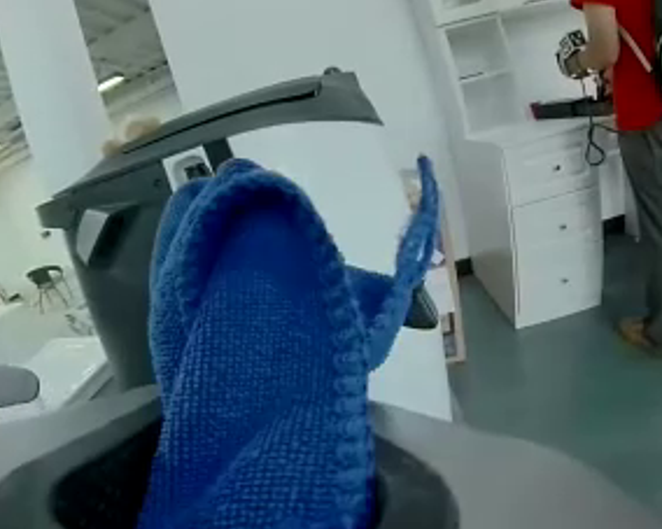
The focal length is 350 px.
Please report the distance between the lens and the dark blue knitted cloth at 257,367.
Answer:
About 7.6 centimetres
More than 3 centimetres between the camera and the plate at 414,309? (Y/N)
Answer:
Not found
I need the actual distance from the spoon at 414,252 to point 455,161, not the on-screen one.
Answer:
Not found
